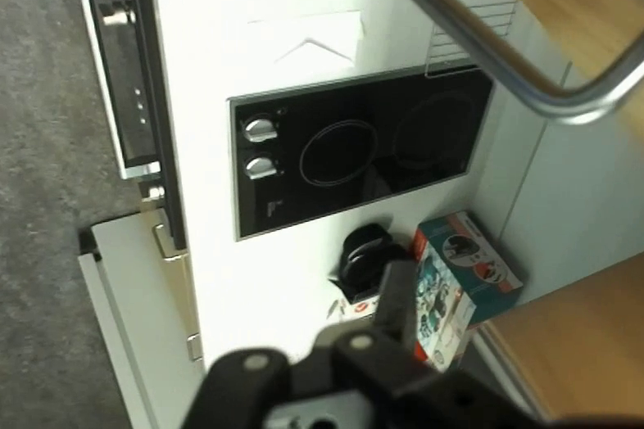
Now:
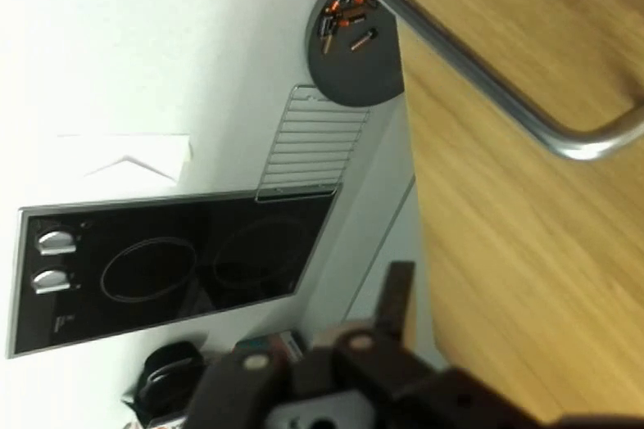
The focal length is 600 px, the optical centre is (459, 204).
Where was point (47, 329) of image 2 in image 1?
[262, 214]
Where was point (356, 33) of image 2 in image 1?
out of view
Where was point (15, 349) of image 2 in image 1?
[240, 233]
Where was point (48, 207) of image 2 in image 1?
[250, 96]
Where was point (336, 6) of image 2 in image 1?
out of view
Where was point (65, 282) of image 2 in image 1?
[272, 168]
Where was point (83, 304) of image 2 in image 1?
[288, 189]
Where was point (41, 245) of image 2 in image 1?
[248, 133]
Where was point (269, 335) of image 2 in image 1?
[447, 215]
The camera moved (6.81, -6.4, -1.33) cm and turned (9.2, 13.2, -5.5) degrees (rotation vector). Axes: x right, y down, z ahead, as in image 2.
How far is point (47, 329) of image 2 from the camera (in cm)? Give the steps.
Match in image 1: (262, 214)
Lens distortion: small
Without the rotation = (262, 214) rotated by (-9.2, -13.2, 5.5) degrees = (84, 290)
Shift in y = 290 - 329 = -39 px
Pixels from centre = 290 - 204 = 86 px
Depth = (focal length * move down - pixels from centre * move ahead) / shift = (600 * (-6.4) - 86 * (-1.33)) / (-39) = (-3840 - (-114.38)) / (-39) = -3725.62 / (-39) = 95.5 cm
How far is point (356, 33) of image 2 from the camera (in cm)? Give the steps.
Match in image 1: out of view, so can't triangulate
Depth: about 90.8 cm
